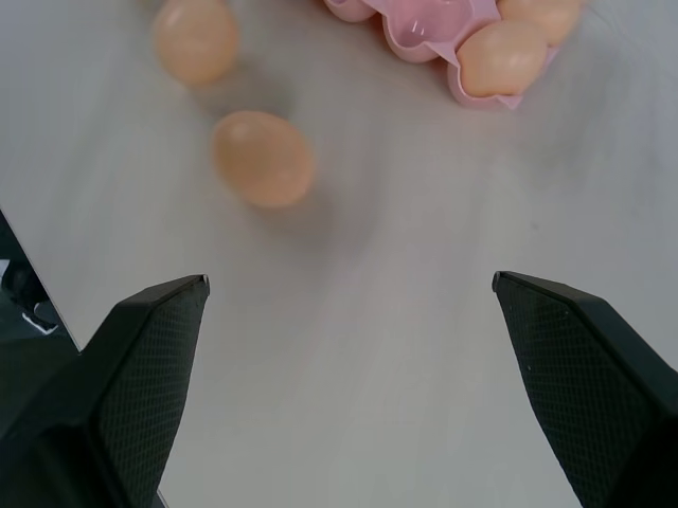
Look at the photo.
what depth is the spot at pixel (x=59, y=294) at
(Unit: mm) Roughly is fine. Reply in plain English.
Its depth is about 186 mm.
what depth is the spot at pixel (x=644, y=343) at
(Unit: mm) Roughly is fine. Reply in plain English.
Its depth is about 65 mm.
what depth is the spot at pixel (x=138, y=477) at
(Unit: mm) Roughly is fine. Reply in plain English.
Its depth is about 64 mm.
what depth is the spot at pixel (x=533, y=327) at
(Unit: mm) Roughly is fine. Reply in plain English.
Its depth is about 85 mm.
what depth is the spot at pixel (x=351, y=224) at
(Unit: mm) Roughly is fine. Reply in plain English.
Its depth is about 209 mm.
